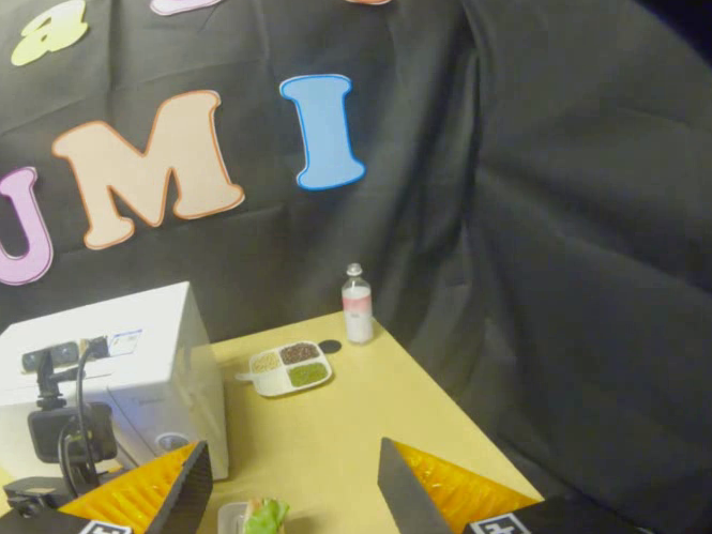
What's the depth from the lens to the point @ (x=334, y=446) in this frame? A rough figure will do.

roughly 18 inches

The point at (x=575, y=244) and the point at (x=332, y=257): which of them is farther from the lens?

the point at (x=332, y=257)

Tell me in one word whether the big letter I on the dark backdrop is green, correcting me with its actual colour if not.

Blue

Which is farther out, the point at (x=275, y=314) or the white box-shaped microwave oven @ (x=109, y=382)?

the point at (x=275, y=314)

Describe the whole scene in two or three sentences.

A yellowish tabletop stands in front of a black cloth backdrop decorated with large colourful letters. On it are a white box-shaped appliance, a divided white dish holding small grains or beans, a clear bottle with a pink label, and a small container with something leafy and green. Two orange and black gripper fingers reach in from the bottom, and a black camera-like device is at the lower left.

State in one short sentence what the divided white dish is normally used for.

It is normally used to hold different foods in separate compartments.

